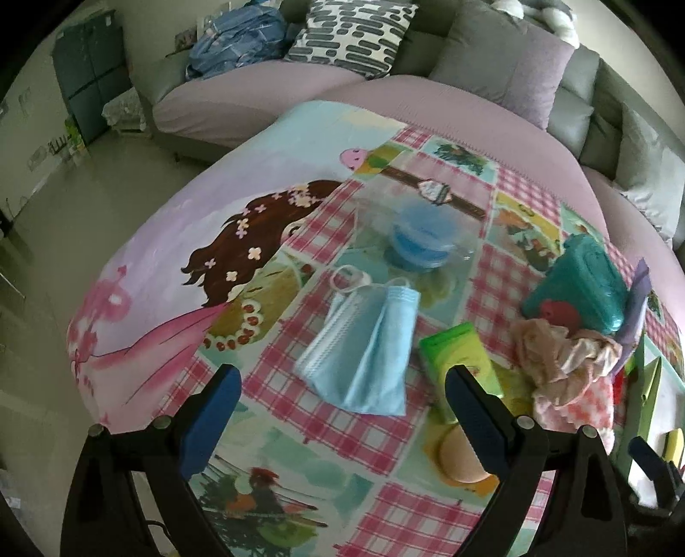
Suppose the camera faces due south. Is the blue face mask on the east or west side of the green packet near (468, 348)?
East.
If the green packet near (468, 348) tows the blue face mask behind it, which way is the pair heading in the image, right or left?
Right.
